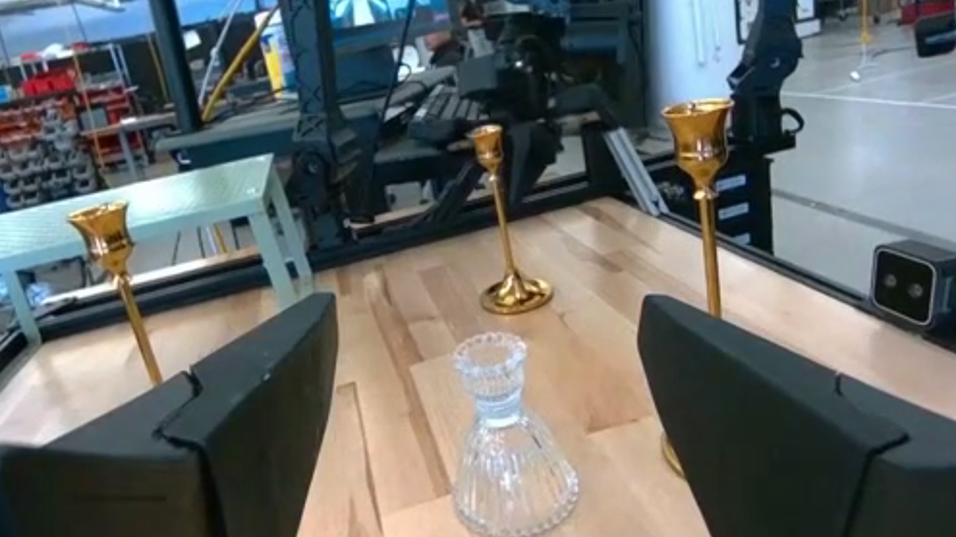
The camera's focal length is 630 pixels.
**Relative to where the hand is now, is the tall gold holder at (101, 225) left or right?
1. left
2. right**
1

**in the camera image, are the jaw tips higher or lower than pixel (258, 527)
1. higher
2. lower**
1

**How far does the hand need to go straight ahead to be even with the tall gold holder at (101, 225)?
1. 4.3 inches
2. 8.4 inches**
2

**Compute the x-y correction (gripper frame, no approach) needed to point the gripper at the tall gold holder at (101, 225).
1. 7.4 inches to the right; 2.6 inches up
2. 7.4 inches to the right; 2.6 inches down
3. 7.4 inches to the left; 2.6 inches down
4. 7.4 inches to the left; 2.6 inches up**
3

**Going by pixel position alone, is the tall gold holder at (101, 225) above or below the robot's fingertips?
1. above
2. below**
1

